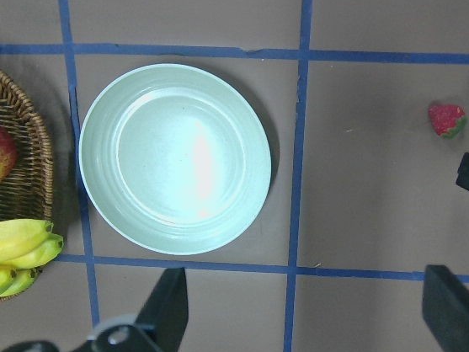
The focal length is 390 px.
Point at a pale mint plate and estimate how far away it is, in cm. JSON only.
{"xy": [174, 161], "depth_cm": 41.5}
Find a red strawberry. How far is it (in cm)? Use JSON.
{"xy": [448, 117], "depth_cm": 36.9}
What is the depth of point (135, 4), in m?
0.382
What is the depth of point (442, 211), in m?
0.423
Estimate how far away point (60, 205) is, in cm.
44.2
